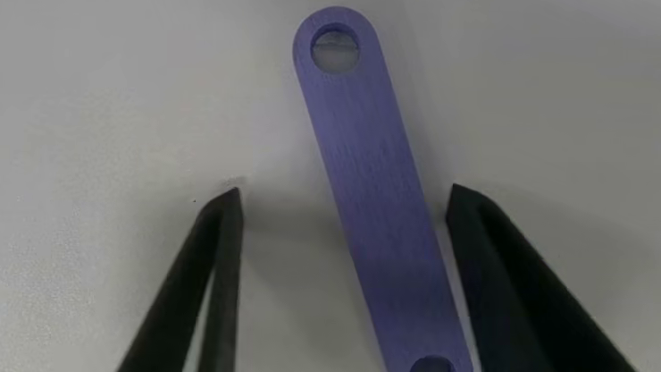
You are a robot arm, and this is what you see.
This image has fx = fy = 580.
Q: Is the separation between the spot at 660,42 and the camera under 300 millimetres? Answer yes or no.
A: Yes.
Q: Find out if the spot at 271,333 is farther than 200 millimetres from the camera
Answer yes or no.
A: No.
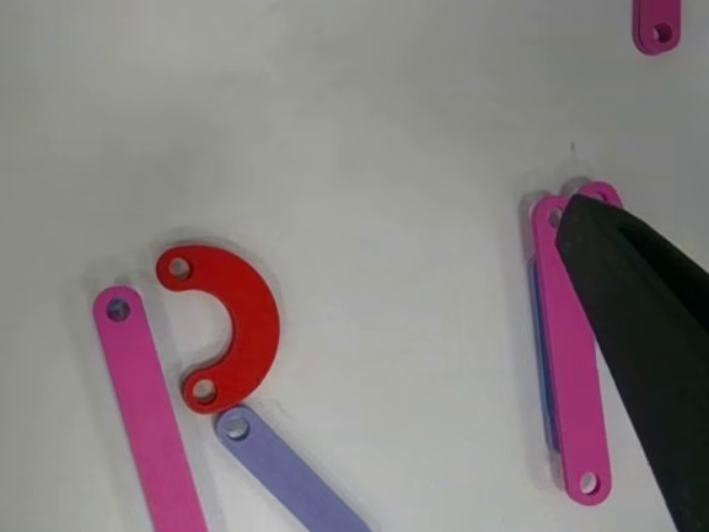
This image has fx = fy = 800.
Q: Is the separation between the spot at 205,9 and the camera under 200 millimetres? Answer yes or no.
A: No.
Q: Find out if the spot at 162,485 is farther than 600 millimetres from the camera
Answer yes or no.
A: No.
